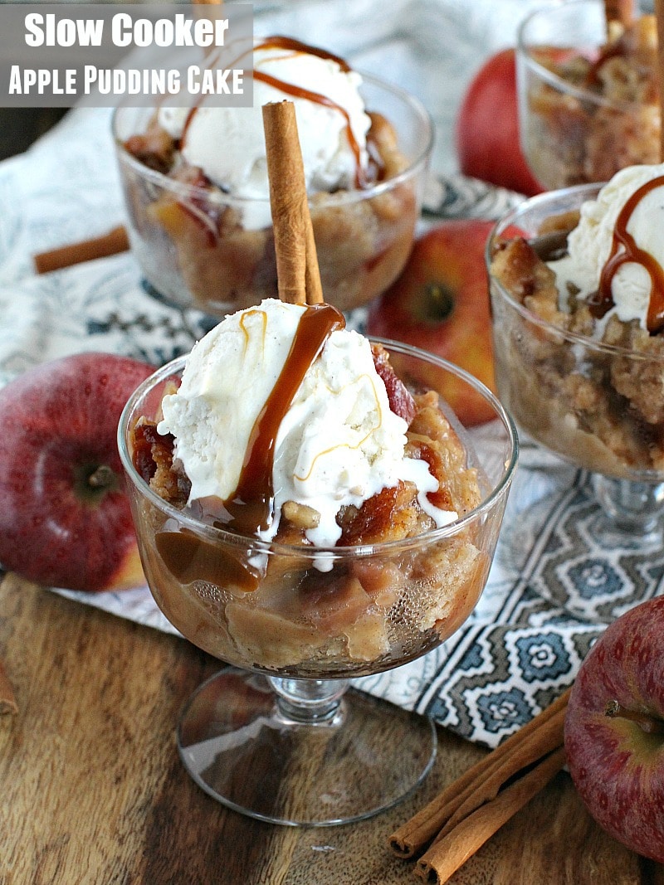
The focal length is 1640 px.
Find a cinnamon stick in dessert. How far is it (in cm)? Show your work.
Location: (290, 207)
Edge pixels: (277, 103), (302, 303)
Size in the image = sqrt((302 - 277)**2 + (303 - 103)**2) = 202 px
Actual size ~ 4.9 cm
Distance from the camera = focal length * actual size / size in the image = 1640 * 4.9 / 202 = 39.8 cm
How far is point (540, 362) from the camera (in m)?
0.44
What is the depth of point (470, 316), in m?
0.54
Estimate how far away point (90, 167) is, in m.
0.64
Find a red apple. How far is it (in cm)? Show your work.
Location: (445, 308)
Edge pixels: (434, 228), (464, 423)
Size in the image = sqrt((464 - 434)**2 + (423 - 228)**2) = 197 px
Actual size ~ 6.7 cm
Distance from the camera = focal length * actual size / size in the image = 1640 * 6.7 / 197 = 55.8 cm
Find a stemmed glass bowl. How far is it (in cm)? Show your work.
Location: (316, 632)
Edge pixels: (246, 813), (422, 352)
Size in the image = sqrt((422 - 246)**2 + (813 - 352)**2) = 493 px
Actual size ~ 11.2 cm
Distance from the camera = focal length * actual size / size in the image = 1640 * 11.2 / 493 = 37.3 cm
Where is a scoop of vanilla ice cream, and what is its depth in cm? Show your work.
Location: (313, 430)
Edge pixels: (185, 368), (456, 514)
Size in the image = sqrt((456 - 185)**2 + (514 - 368)**2) = 308 px
Actual size ~ 6.7 cm
Distance from the camera = focal length * actual size / size in the image = 1640 * 6.7 / 308 = 35.7 cm
